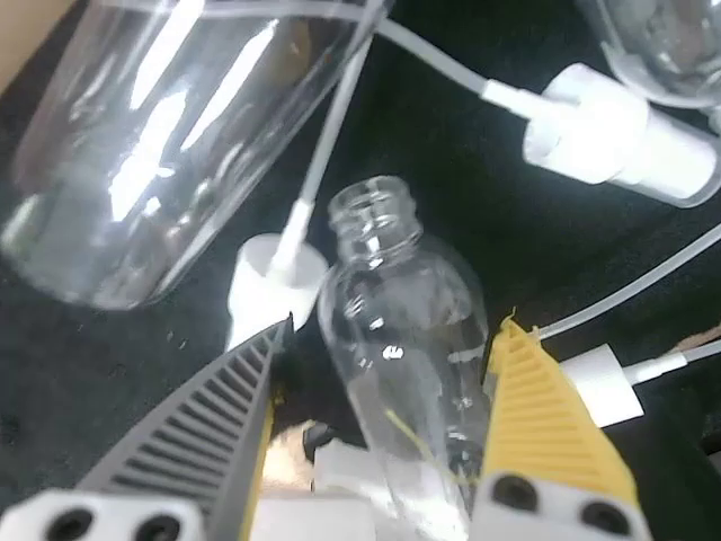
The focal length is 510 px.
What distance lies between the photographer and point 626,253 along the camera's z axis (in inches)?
6.08

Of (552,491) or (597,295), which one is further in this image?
(597,295)

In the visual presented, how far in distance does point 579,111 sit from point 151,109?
107mm

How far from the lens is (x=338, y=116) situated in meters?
0.135

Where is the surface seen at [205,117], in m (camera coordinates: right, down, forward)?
(-0.036, -0.037, 0.130)

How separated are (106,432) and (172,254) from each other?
0.080m

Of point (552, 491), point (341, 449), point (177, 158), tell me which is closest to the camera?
point (552, 491)

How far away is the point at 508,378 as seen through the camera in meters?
0.107

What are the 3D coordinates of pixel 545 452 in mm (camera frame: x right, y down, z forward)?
(34, 32, 87)

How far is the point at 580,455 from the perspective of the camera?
0.085m

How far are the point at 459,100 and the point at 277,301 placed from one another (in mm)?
72

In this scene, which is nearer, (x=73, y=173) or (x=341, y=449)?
(x=73, y=173)

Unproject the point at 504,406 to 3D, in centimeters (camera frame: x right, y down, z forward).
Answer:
(3.0, 2.8, 10.0)

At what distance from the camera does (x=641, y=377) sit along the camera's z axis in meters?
0.164

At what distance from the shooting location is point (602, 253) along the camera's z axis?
15.4 centimetres

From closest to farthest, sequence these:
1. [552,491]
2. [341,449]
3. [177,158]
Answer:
1. [552,491]
2. [177,158]
3. [341,449]

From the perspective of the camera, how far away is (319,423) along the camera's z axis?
183 millimetres

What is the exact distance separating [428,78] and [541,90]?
2.9 cm

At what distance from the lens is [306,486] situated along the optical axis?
0.198m

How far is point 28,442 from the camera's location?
18.7cm

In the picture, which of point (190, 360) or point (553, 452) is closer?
point (553, 452)

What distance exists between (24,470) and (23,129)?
13.3 centimetres
